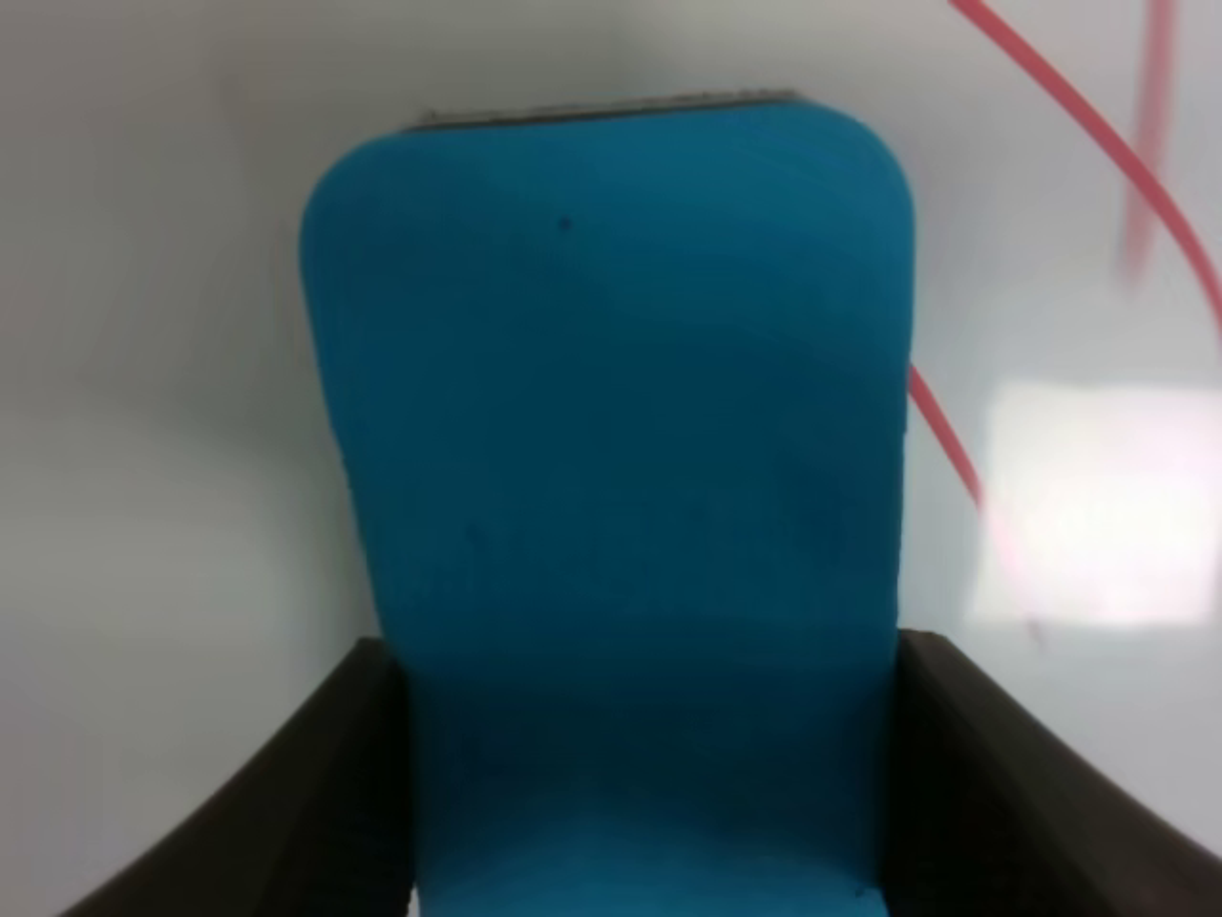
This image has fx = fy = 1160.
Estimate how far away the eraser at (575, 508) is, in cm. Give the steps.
Physical size ≈ 5.3 cm
Edge pixels: (356, 508), (902, 508)
Size in the image = 902 - 356 = 546 px
Distance = focal length * physical size / size in the image = 1160 * 5.3 / 546 = 11.3 cm
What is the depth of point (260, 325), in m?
0.167
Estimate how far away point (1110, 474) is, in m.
0.169
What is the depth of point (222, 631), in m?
0.179
